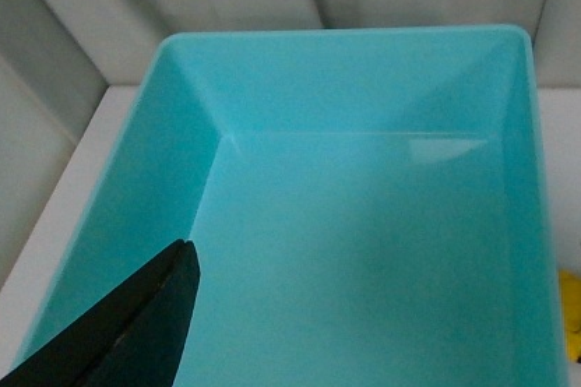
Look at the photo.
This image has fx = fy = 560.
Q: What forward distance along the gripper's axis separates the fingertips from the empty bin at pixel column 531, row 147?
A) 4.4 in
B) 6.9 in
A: B) 6.9 in
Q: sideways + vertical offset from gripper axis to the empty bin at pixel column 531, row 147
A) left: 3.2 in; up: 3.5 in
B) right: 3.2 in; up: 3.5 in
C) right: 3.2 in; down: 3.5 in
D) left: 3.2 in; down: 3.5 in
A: C) right: 3.2 in; down: 3.5 in
